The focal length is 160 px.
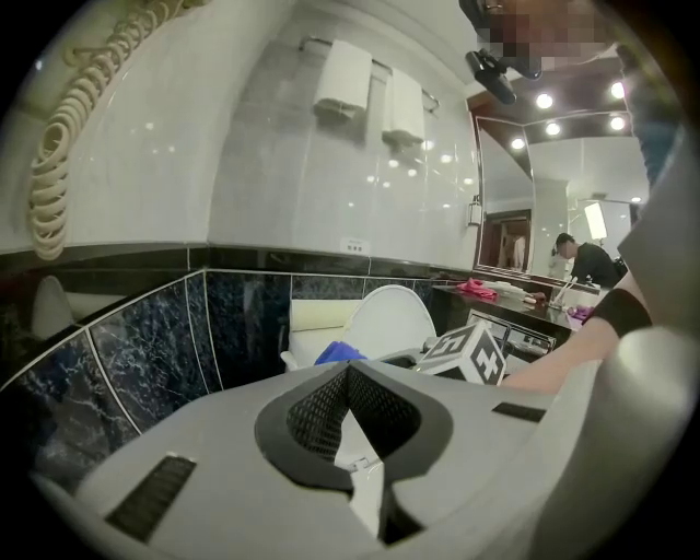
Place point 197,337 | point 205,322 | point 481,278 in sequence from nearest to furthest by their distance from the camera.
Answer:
point 197,337
point 205,322
point 481,278

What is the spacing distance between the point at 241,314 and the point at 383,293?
369 mm

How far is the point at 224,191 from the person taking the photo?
32.6 cm

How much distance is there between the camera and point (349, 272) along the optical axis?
0.501 meters

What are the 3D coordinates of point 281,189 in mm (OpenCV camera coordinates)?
(-169, -226, 381)

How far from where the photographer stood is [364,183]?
1.536 ft

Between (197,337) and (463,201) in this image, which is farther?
(463,201)

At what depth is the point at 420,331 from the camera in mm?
392

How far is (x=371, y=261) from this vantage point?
1.718 ft

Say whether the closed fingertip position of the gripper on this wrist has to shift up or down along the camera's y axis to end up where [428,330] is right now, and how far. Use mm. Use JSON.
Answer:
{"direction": "down", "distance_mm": 85}

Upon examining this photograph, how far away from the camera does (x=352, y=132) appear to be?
41.9cm

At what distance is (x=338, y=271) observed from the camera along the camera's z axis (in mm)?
486

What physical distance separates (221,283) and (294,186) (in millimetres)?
315

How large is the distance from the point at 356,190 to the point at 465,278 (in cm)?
74.7

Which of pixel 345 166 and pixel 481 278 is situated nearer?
pixel 345 166

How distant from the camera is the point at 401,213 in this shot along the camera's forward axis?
54.5 cm

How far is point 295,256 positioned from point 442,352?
38.8cm

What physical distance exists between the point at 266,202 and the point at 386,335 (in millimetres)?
433

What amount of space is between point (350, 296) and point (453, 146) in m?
0.887

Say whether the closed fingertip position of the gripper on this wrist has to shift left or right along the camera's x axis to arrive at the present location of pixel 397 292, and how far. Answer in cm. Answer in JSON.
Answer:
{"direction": "right", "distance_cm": 10.3}

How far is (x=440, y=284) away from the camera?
27.59 inches

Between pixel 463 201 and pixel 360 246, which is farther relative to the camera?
pixel 463 201

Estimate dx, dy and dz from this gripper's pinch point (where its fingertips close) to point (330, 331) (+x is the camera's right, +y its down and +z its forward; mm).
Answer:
(-52, 91, 314)

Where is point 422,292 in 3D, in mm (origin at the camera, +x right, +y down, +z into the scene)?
(316, 63, 658)

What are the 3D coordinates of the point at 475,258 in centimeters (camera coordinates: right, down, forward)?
(71.9, -10.6, 79.6)

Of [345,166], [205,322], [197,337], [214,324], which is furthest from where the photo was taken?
[345,166]

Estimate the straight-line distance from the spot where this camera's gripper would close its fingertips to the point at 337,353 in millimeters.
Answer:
151
